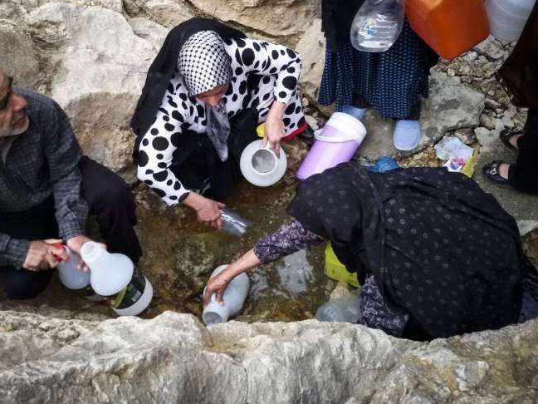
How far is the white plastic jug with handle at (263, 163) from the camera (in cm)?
315.8
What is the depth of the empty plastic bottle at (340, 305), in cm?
278.1
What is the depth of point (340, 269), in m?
2.866
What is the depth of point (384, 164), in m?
3.379
